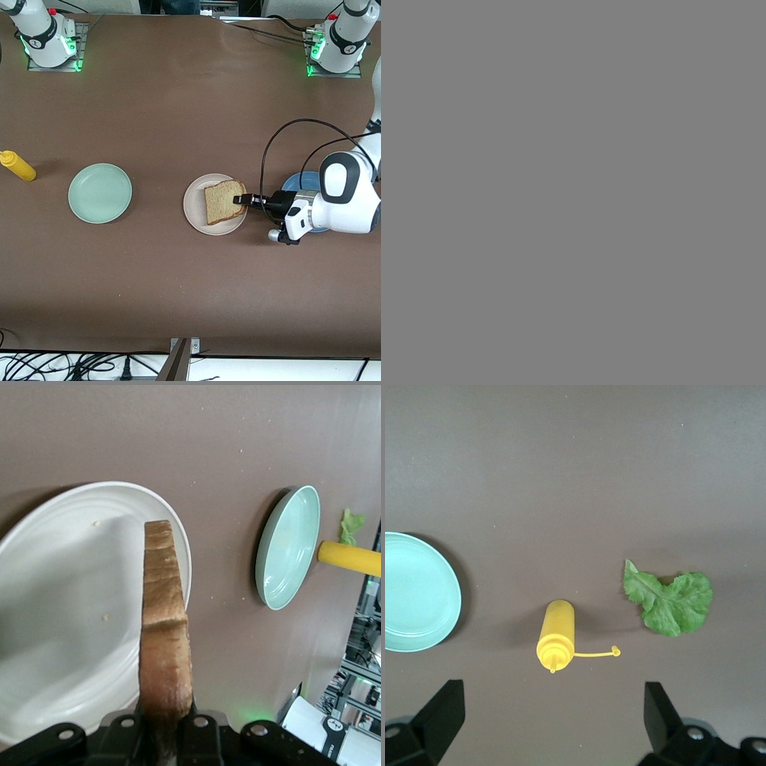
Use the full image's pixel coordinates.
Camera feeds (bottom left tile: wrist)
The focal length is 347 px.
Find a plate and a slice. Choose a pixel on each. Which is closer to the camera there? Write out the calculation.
Plate: pixel (35, 641), depth ≈ 23.6 cm
Slice: pixel (165, 632), depth ≈ 12.1 cm
Comparison: 12.1 < 23.6
Closer to the camera: slice
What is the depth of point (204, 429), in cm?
33.3
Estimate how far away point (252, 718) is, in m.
0.70
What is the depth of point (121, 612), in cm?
29.4
